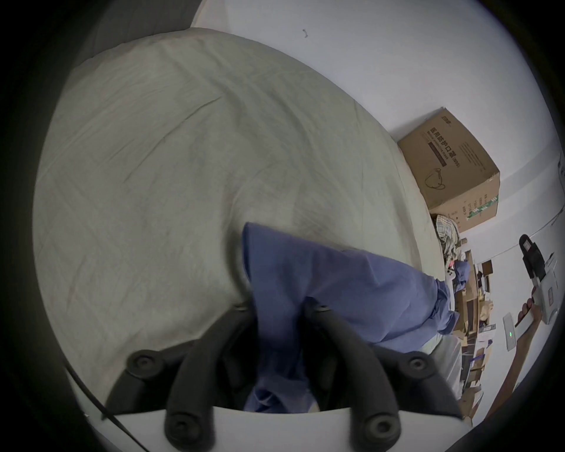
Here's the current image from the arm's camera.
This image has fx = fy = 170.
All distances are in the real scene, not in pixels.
point 315,202 distance from point 379,200: 16.9 cm
point 315,202 distance to camera: 17.0 cm
point 188,258 to point 229,131 straight line: 13.0 cm
range to point 229,131: 14.7 cm
point 188,258 depth: 9.2 cm
